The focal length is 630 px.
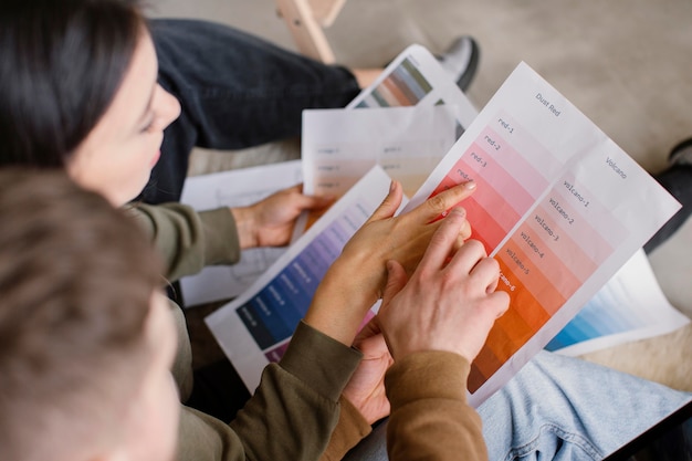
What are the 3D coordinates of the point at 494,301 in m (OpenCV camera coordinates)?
(0.11, 0.05, 0.47)

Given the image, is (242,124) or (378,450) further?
(242,124)

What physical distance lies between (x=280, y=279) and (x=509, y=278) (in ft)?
0.97

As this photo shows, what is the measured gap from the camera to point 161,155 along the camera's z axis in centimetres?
76

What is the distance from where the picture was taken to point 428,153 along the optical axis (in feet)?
2.39

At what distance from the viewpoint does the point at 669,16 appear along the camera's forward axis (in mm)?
1133

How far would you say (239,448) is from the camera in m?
0.50

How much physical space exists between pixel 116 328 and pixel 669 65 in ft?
3.57

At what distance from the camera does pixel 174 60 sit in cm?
77

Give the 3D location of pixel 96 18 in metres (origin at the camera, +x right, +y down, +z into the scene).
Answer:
(-0.17, -0.14, 0.43)

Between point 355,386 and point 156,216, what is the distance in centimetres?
29

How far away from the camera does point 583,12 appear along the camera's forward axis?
3.79ft

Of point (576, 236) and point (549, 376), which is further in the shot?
point (549, 376)

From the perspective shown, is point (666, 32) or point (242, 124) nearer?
point (242, 124)

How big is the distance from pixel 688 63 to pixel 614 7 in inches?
6.7

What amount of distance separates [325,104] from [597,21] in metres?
0.59

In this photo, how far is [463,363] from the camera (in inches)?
17.5

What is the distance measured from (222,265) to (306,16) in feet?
1.33

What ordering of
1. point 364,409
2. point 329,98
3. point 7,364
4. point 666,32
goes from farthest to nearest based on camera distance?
1. point 666,32
2. point 329,98
3. point 364,409
4. point 7,364

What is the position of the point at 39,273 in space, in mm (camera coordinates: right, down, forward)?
(-138, 19, 282)

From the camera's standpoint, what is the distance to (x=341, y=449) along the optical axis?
0.55 m

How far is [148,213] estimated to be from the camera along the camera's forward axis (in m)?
0.69

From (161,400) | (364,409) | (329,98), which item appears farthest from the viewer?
(329,98)
